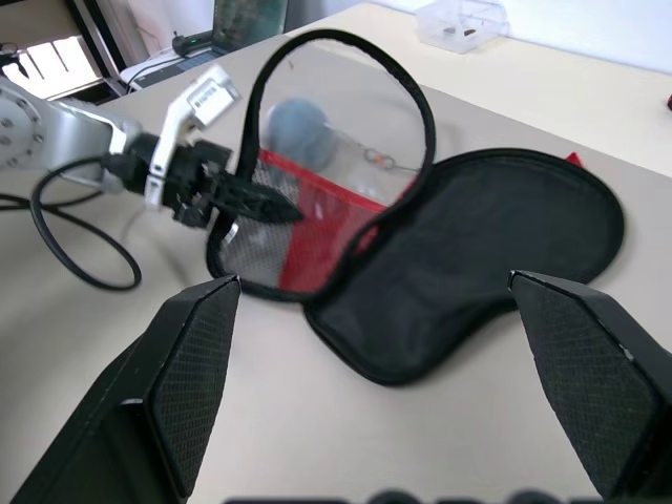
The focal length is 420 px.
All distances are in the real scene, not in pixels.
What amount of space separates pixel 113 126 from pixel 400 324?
266 millimetres

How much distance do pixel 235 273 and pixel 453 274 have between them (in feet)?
0.589

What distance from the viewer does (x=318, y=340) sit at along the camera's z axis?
1.062 ft

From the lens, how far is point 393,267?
13.26 inches

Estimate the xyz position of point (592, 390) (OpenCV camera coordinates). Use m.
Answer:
(0.047, 0.025, 0.073)

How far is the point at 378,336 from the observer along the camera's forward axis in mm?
299

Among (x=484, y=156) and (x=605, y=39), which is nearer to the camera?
(x=484, y=156)

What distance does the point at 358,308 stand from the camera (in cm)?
31.8

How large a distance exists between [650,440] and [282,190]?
1.071 ft

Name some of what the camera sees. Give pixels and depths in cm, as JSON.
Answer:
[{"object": "red panel", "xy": [315, 226], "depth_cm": 36.3}]

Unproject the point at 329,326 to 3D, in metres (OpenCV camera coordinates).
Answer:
(-0.001, 0.056, 0.312)

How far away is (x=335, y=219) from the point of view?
1.204 ft

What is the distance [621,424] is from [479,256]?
0.923 feet

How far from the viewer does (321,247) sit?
0.356m

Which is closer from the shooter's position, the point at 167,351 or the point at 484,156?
the point at 167,351

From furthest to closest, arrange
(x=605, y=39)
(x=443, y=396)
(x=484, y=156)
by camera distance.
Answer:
(x=605, y=39), (x=484, y=156), (x=443, y=396)

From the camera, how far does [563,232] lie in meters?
0.342

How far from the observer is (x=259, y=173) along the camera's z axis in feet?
1.189
